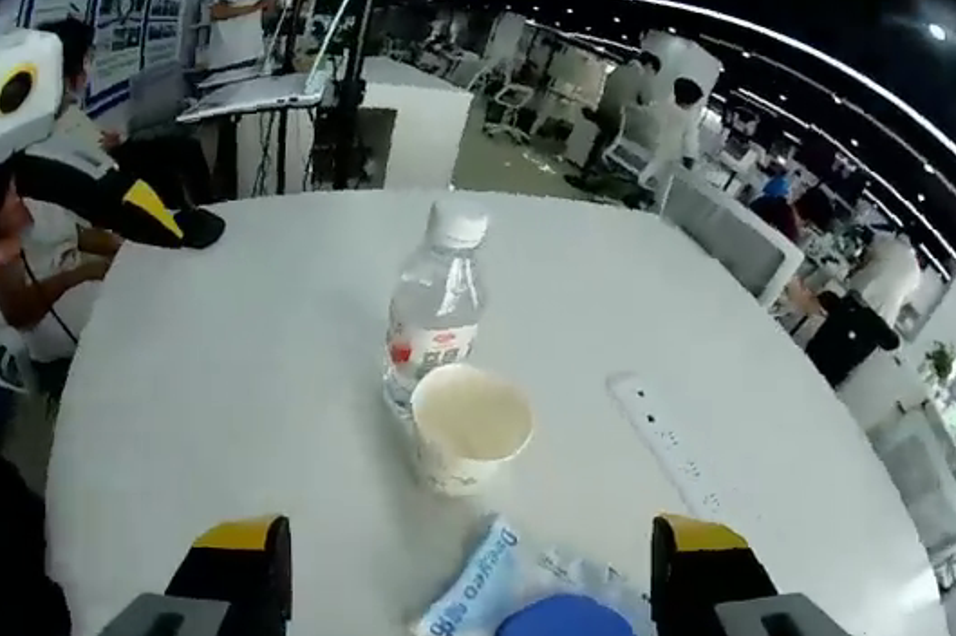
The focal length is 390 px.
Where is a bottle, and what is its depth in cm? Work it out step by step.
Pixel: (440, 299)
Edges: (395, 294), (478, 319)
Span in the image = √((478 - 395)² + (319 - 294)²) = 87 px
Physical span ≈ 5.4 cm
Depth = focal length · physical span / span in the image = 390 · 5.4 / 87 = 24.2 cm
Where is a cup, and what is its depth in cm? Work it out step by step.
Pixel: (472, 416)
Edges: (468, 366), (478, 490)
Span in the image = √((478 - 468)² + (490 - 366)²) = 124 px
Physical span ≈ 8.4 cm
Depth = focal length · physical span / span in the image = 390 · 8.4 / 124 = 26.4 cm
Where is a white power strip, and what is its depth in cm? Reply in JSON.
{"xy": [640, 403], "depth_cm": 39.1}
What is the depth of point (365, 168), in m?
1.843
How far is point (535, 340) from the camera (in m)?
0.423
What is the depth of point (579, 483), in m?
0.308
